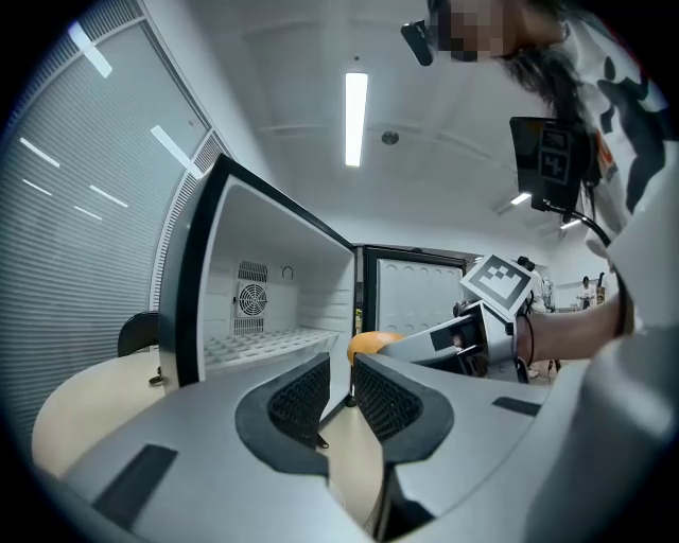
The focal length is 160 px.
viewer distance to pixel [479, 181] (m) = 2.60
pixel [328, 188] distance from lens (m) = 2.98
pixel [313, 169] distance from lens (m) = 2.80
3D distance between pixel [432, 184] and pixel [291, 399] (m) = 4.15
proximity winner pixel [291, 399] vs pixel [369, 141] = pixel [291, 399]
pixel [278, 272] to pixel [479, 181] straight line (m) = 4.36
nearest to cam (pixel [432, 184]|pixel [278, 272]) = pixel [278, 272]
